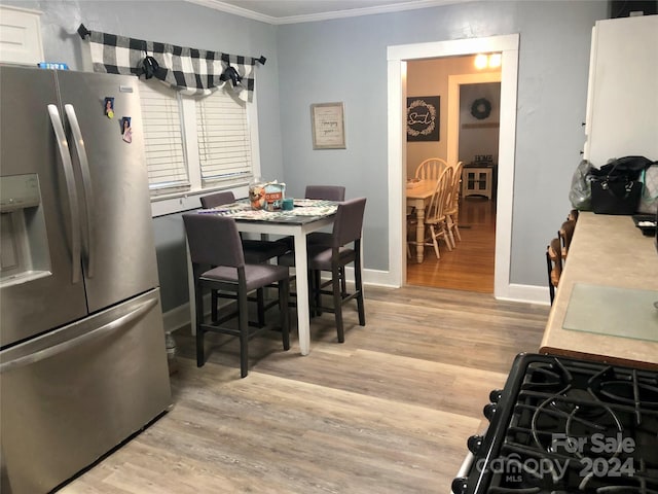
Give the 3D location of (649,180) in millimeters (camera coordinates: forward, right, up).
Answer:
(2783, 1714, 355)

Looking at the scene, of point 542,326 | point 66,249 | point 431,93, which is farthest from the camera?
point 431,93

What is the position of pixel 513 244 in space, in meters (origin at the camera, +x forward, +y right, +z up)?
(4.20, 1.49, 0.02)

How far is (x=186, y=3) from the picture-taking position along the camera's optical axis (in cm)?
377

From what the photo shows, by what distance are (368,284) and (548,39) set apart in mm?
2457

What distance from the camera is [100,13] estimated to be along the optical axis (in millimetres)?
3141

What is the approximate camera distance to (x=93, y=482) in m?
2.23

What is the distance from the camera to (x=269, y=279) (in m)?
3.21

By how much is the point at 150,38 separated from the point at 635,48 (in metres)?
2.96

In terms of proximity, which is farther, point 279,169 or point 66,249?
point 279,169

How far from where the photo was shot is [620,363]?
1.11 meters

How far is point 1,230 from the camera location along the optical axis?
1.97 meters

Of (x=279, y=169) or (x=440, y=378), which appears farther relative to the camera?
(x=279, y=169)

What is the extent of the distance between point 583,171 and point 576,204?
0.20 metres

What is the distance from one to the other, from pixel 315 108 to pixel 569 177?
2.23 metres

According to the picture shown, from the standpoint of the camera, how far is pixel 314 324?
3.91m

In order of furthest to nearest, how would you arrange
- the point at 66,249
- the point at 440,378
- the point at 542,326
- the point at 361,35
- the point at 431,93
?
the point at 431,93 → the point at 361,35 → the point at 542,326 → the point at 440,378 → the point at 66,249

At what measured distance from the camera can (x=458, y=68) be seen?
26.6 feet

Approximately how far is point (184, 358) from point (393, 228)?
2.15 m

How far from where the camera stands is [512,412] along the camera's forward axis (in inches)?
36.5

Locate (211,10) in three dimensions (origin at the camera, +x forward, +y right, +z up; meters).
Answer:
(4.00, -0.90, 1.81)

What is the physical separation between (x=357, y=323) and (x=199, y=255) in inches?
52.6

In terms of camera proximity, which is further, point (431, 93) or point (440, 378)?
point (431, 93)
